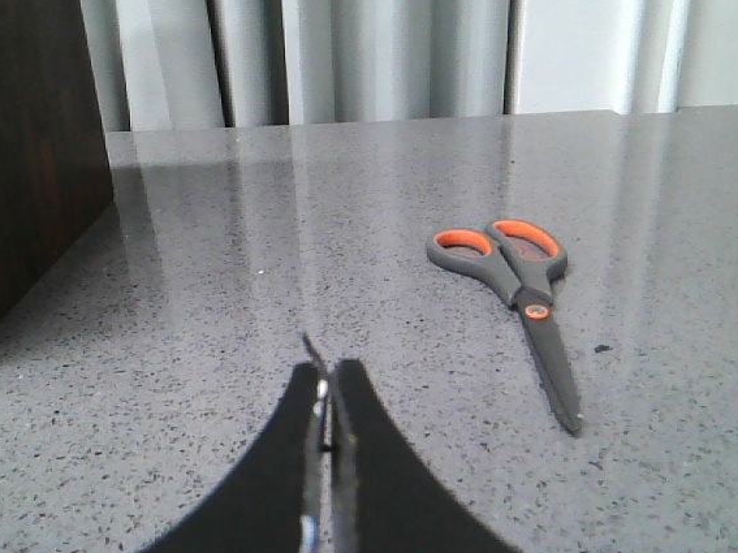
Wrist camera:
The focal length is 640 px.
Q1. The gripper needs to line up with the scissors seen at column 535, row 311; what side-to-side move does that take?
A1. 10.1 cm to the right

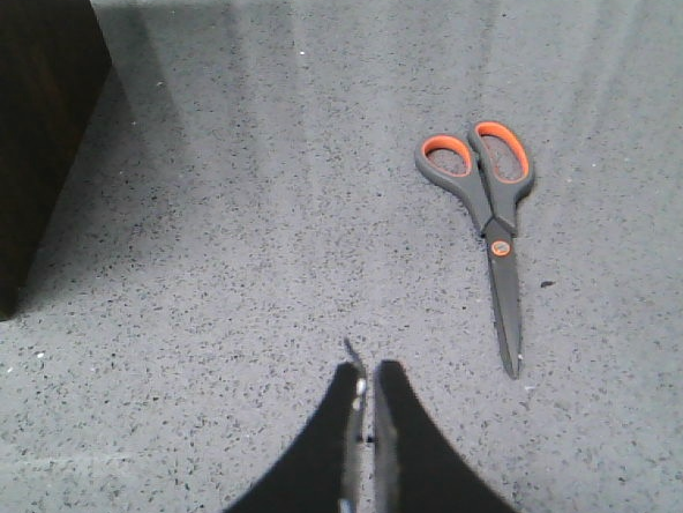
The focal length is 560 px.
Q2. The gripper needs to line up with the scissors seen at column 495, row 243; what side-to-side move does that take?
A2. 7.6 cm to the right

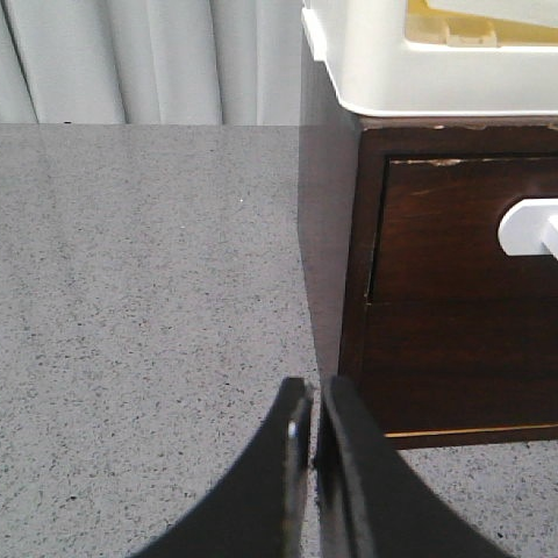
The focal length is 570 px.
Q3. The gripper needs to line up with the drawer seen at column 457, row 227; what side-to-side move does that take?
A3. 6.7 cm to the right

